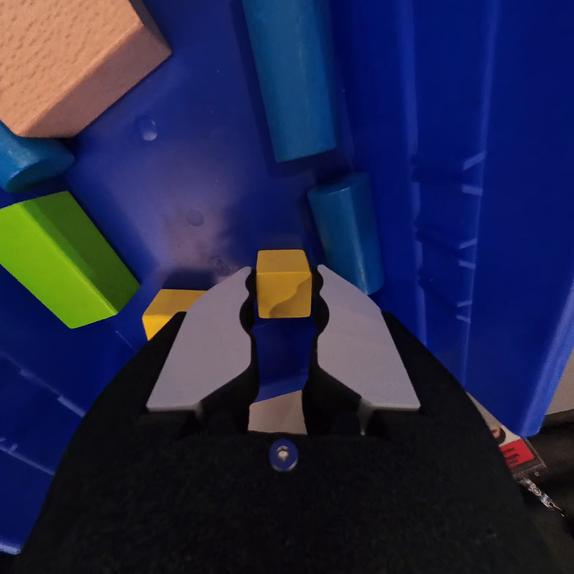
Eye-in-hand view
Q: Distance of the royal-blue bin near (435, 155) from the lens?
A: 7.3cm.
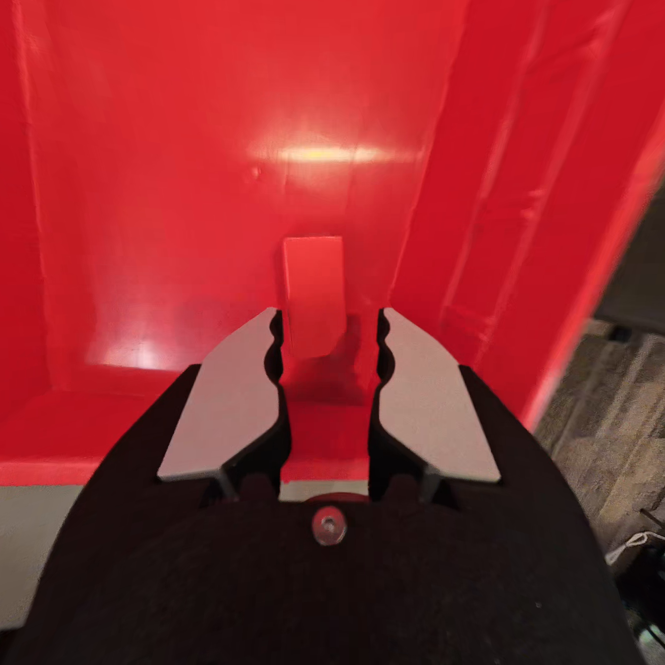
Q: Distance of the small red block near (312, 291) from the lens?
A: 13.9cm.
